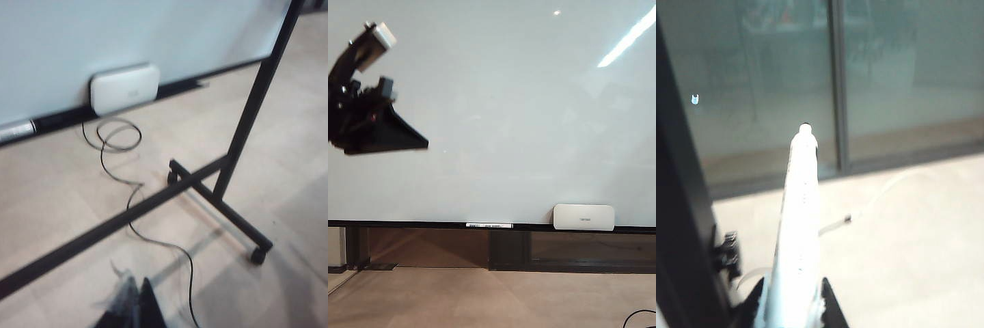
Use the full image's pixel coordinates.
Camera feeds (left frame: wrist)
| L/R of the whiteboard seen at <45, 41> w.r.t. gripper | left |
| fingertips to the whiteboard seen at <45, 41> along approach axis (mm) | 357 |
